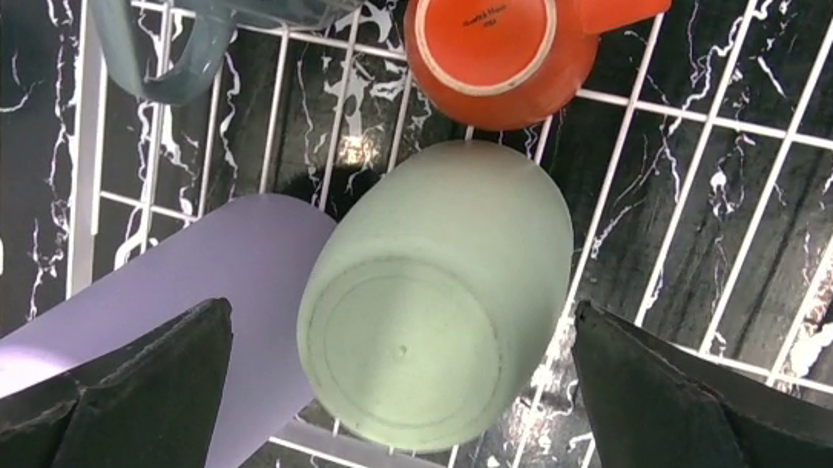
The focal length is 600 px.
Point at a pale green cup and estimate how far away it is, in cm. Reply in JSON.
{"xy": [431, 309], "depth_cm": 12.8}
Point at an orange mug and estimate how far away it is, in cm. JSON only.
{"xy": [507, 17], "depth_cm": 16.0}
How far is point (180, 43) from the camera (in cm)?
29.0
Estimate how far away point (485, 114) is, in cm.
18.3
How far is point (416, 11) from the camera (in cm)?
16.5
